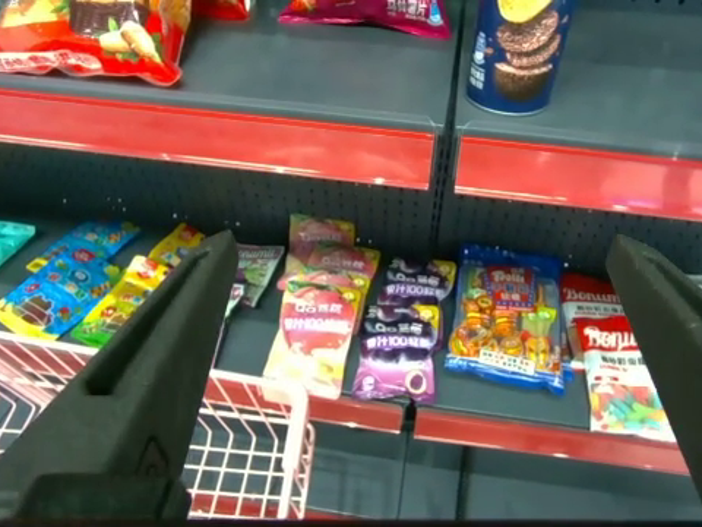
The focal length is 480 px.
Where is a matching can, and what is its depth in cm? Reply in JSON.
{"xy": [522, 30], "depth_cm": 31.0}
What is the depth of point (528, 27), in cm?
30.7
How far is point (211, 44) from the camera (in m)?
0.428
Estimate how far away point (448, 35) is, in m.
0.450
